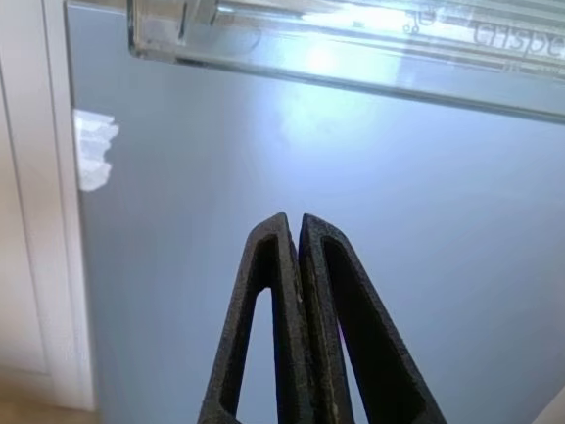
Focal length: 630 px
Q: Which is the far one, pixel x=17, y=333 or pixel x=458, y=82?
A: Pixel x=17, y=333 is farther.
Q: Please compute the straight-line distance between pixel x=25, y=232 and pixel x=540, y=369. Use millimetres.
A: It comes to 670 mm.
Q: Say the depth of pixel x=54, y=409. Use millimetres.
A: 1060 mm, roughly.
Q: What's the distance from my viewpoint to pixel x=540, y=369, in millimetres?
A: I'd say 808 mm.
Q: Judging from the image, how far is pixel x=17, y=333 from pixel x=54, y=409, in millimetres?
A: roughly 205 mm
